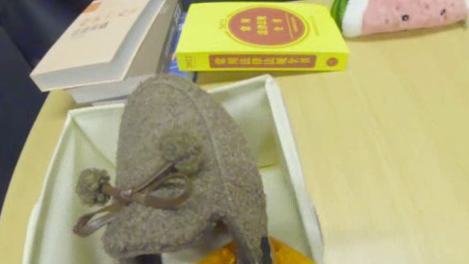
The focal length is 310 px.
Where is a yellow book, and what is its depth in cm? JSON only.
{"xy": [270, 37], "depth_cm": 48.6}
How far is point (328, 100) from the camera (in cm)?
45.3
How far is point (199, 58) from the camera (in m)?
0.46
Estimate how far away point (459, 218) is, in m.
0.28
